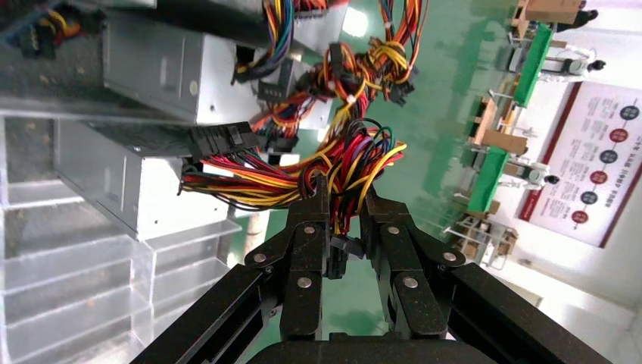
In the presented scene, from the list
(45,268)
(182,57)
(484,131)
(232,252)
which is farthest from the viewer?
(484,131)

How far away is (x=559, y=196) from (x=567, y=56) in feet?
7.283

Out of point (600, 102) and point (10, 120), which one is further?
point (600, 102)

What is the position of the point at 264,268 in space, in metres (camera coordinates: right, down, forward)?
(-0.017, 0.025, 0.099)

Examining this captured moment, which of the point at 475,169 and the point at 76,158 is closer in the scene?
the point at 76,158

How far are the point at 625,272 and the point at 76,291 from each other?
22.979ft

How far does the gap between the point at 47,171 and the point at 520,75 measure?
6.056 metres

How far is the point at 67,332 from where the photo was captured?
0.354 metres

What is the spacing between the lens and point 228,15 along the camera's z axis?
0.255 m

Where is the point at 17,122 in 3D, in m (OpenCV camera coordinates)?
(-0.259, -0.053, 0.277)

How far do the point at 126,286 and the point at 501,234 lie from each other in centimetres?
636.2

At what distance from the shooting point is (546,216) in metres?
5.606

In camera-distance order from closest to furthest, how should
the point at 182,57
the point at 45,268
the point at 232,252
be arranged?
the point at 182,57 < the point at 45,268 < the point at 232,252

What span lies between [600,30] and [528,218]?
3.032 m

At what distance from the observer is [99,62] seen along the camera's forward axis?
30.7cm

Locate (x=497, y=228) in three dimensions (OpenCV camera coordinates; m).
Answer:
(3.091, 0.762, 5.816)

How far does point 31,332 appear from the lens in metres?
0.336

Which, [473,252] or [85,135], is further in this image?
[473,252]

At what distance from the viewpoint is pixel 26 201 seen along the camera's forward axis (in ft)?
0.928

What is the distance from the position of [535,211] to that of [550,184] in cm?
52.1

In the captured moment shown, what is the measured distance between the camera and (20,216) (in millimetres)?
302

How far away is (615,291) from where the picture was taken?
517.1cm

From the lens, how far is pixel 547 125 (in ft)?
18.190
